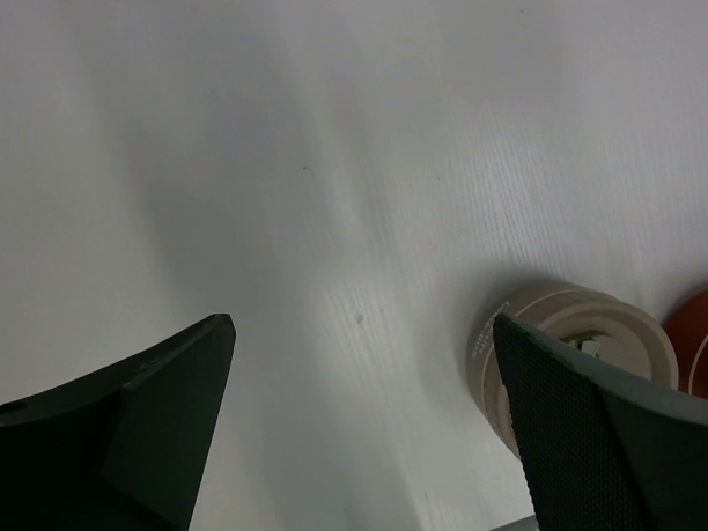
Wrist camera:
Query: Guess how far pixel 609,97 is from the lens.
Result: 29.7 centimeters.
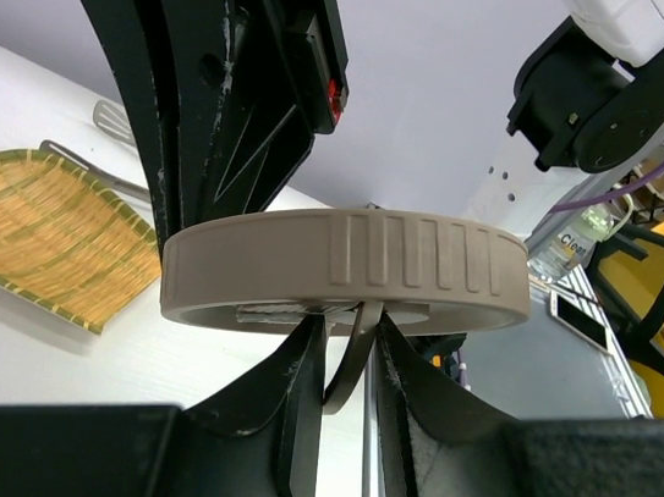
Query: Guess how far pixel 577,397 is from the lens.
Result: 76.5 centimeters.
